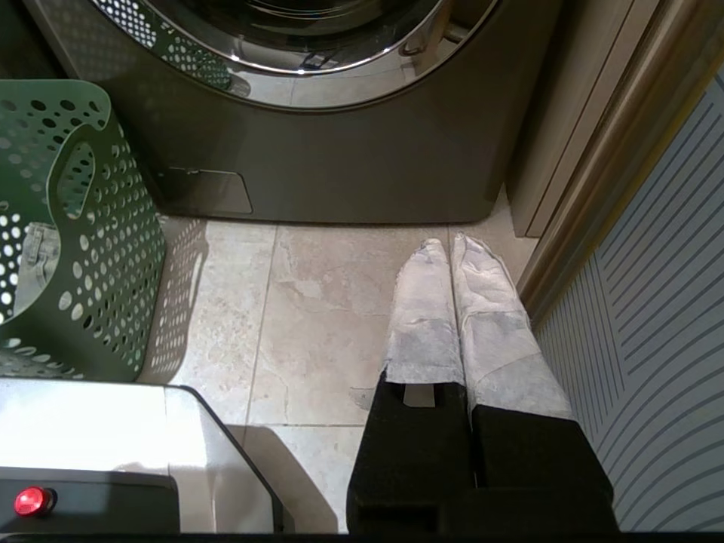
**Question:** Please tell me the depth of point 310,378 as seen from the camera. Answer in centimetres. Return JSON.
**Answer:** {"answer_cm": 80.8}

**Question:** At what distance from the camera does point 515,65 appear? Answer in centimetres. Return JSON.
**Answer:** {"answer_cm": 65.0}

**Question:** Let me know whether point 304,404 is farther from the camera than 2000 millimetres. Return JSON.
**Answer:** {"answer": false}

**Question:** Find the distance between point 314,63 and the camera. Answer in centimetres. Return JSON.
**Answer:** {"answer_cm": 65.0}

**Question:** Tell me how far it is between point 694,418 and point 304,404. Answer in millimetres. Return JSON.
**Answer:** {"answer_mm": 604}

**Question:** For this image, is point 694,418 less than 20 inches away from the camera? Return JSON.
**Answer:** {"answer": true}

